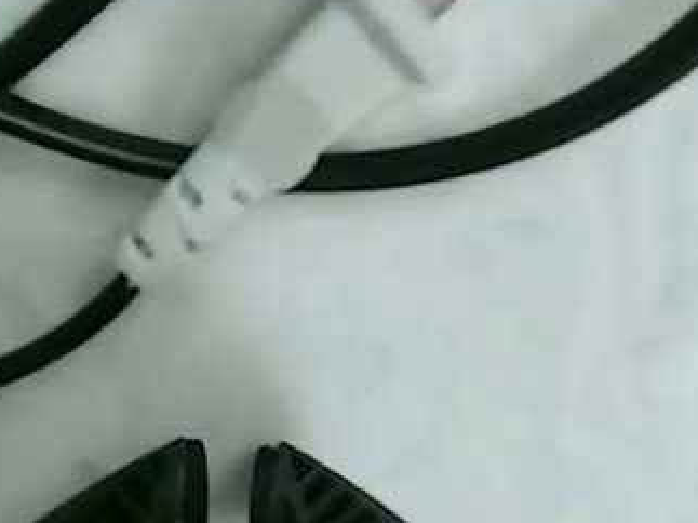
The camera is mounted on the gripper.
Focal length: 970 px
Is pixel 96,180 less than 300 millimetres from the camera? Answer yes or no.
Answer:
Yes.
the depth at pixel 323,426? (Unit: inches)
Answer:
4.7 inches from the camera.
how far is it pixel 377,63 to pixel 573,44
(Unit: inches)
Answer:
Estimated: 1.3 inches.
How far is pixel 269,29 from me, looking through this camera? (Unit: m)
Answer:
0.107 metres from the camera.
